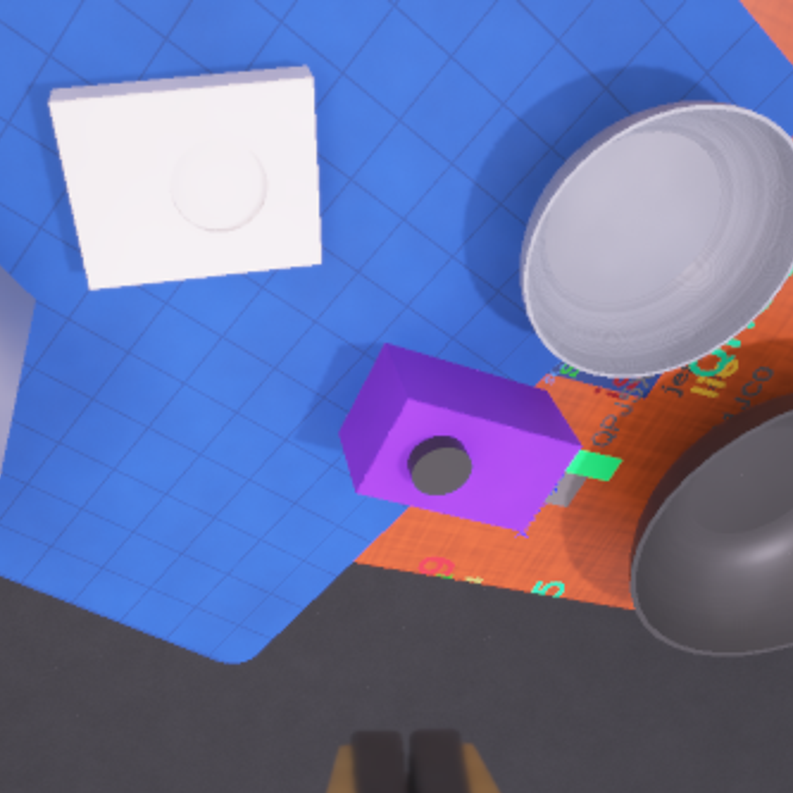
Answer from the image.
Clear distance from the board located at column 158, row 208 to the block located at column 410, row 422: 5.9 centimeters
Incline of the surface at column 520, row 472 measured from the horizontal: 0°
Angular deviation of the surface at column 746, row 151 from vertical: 38°
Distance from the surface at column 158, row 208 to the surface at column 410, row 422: 13.6 centimeters
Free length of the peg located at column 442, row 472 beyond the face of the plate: 0.9 centimeters
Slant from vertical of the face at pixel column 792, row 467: 90°
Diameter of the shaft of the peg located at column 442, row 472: 2.7 centimeters
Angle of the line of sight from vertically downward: 37°
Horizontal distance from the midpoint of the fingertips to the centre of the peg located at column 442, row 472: 17.4 centimeters
